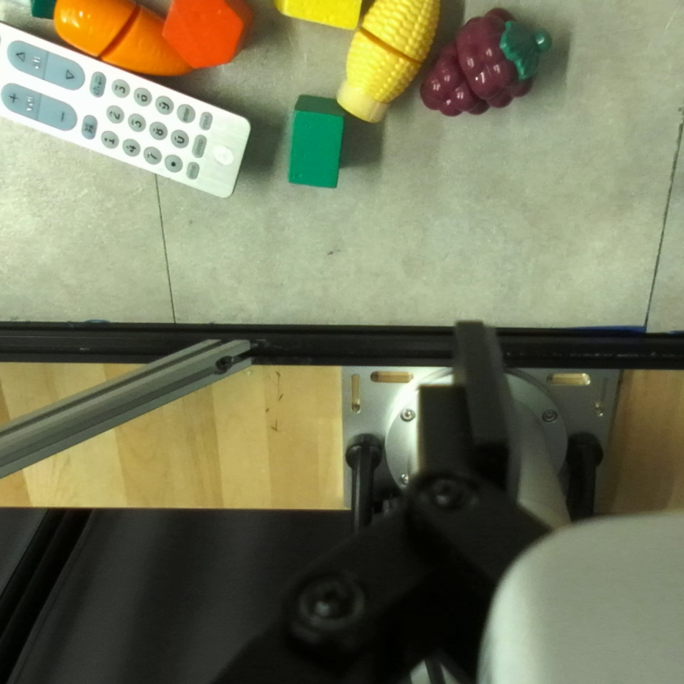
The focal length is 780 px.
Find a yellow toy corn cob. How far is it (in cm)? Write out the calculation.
Pixel: (389, 49)
Edges: (359, 26), (422, 62)
Span in pixels = √((422 - 359)² + (62 - 26)²) = 73 px
Actual span ≈ 3.6 cm
Distance = focal length · actual span / span in pixels = 780 · 3.6 / 73 = 38.5 cm
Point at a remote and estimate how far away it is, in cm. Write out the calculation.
Pixel: (47, 87)
Edges: (88, 147), (118, 68)
Span in pixels = √((118 - 88)² + (147 - 68)²) = 85 px
Actual span ≈ 4.6 cm
Distance = focal length · actual span / span in pixels = 780 · 4.6 / 85 = 42.2 cm
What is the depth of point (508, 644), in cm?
7.2
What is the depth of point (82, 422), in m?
0.42
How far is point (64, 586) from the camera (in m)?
1.06
